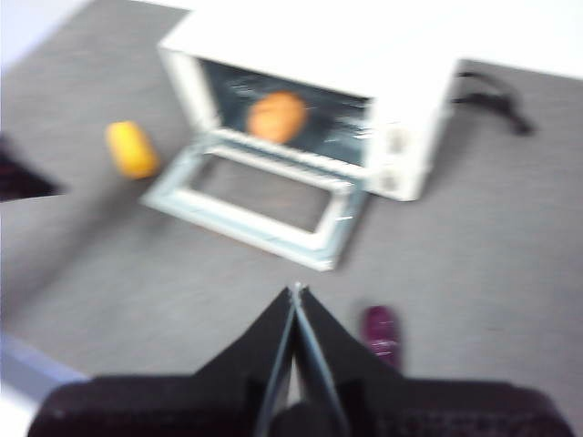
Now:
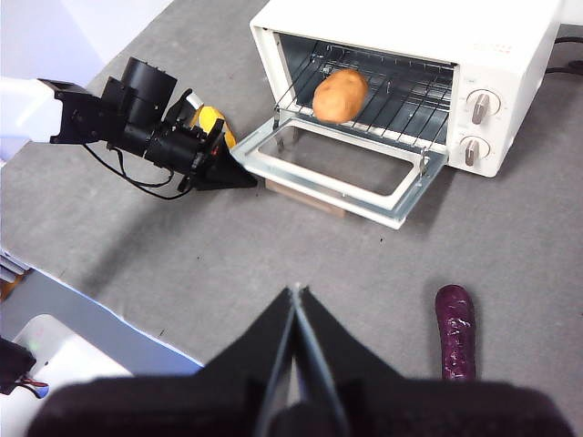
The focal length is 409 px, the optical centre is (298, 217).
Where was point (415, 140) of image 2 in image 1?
[339, 166]
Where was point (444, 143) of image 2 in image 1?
[365, 169]
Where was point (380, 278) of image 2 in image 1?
hidden
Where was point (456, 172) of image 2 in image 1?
[377, 197]
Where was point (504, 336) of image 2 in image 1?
[425, 354]
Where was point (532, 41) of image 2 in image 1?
[441, 78]
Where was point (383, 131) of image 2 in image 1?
[312, 156]
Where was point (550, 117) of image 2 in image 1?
[457, 145]
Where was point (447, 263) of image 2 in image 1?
[372, 285]
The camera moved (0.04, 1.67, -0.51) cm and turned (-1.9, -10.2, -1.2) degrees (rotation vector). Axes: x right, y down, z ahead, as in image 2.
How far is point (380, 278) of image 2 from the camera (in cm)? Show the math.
Match in image 1: hidden, so can't triangulate
Estimated depth ≈ 54.6 cm
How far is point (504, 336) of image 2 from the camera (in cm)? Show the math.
Match in image 1: (425, 354)
Lens distortion: small
Without the rotation = (425, 354) rotated by (1.9, 10.2, 1.2) degrees = (505, 352)
Disparity in y = 352 − 336 = 16 px
Pixels from centre = 352 − 217 = 135 px
Depth = (focal length × move down − pixels from centre × move ahead) / disparity = (409 × 1.67 − 135 × (-0.51)) / 16 = (683.03 − (-68.85)) / 16 = 751.88 / 16 = 47.0 cm
